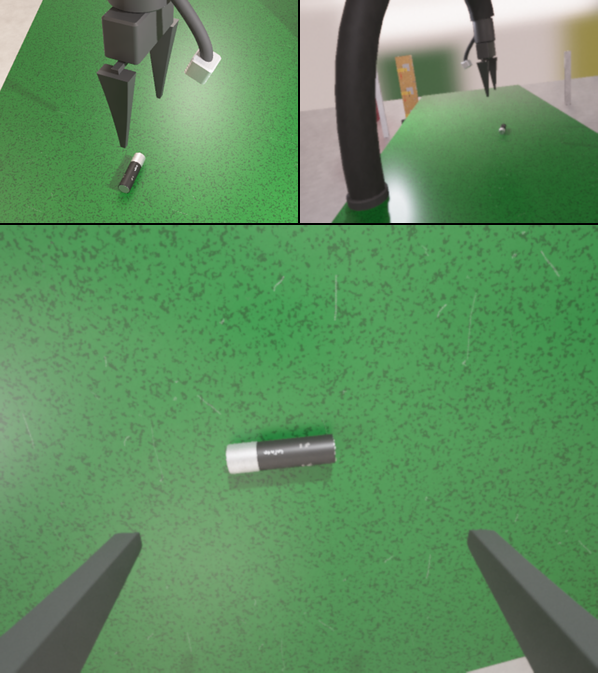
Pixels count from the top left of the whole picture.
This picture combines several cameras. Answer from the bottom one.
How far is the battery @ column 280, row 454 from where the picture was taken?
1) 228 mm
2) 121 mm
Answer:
1) 228 mm
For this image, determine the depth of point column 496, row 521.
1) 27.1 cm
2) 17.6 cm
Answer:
1) 27.1 cm
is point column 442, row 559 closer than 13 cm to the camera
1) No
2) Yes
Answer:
1) No
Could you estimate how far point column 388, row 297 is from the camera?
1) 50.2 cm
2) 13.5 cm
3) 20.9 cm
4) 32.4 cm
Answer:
3) 20.9 cm
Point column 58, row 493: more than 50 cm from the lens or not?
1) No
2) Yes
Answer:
1) No
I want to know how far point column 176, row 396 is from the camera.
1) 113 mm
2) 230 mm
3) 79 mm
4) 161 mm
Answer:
2) 230 mm
